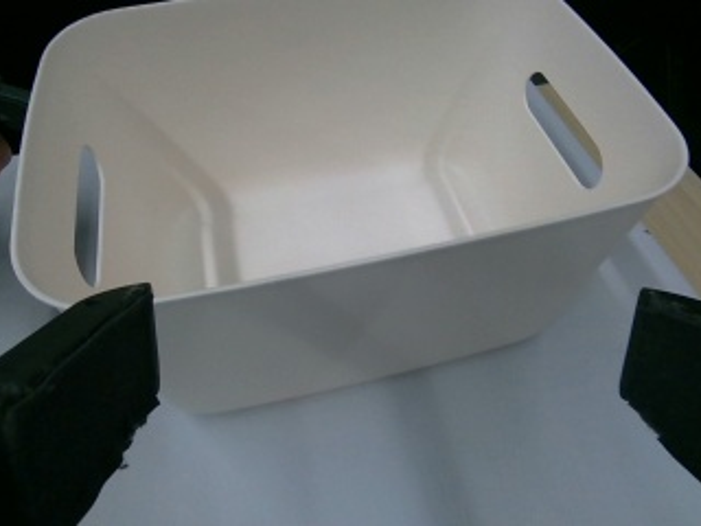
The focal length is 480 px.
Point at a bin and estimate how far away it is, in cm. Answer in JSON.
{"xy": [338, 220], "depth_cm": 35.1}
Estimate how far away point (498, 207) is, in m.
0.332
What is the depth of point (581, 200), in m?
0.253
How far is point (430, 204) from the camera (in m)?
0.358
